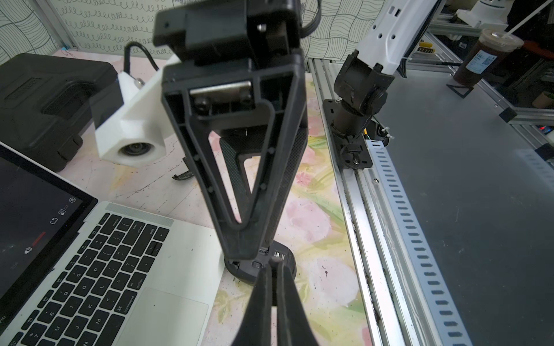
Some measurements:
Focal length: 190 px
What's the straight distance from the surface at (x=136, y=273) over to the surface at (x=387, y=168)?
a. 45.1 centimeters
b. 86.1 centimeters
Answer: a.
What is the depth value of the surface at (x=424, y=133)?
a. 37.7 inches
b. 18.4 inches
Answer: b.
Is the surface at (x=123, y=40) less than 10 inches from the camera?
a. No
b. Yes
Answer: a.
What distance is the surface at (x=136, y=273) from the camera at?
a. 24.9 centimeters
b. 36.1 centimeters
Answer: a.
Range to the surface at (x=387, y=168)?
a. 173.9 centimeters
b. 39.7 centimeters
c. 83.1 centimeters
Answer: b.
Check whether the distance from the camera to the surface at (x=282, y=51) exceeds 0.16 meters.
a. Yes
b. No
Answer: b.
